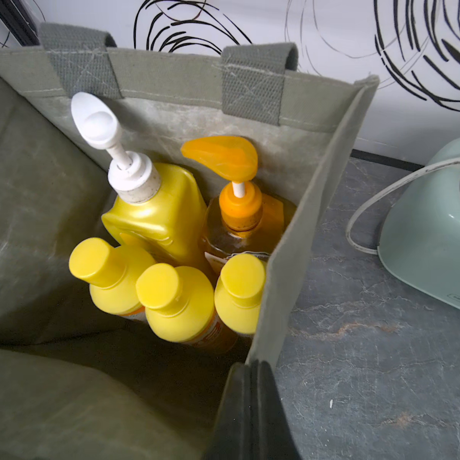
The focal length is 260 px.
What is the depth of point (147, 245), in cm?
21.9
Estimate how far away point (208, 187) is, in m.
0.246
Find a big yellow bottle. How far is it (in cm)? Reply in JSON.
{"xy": [173, 289], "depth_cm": 16.0}
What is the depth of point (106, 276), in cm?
17.6
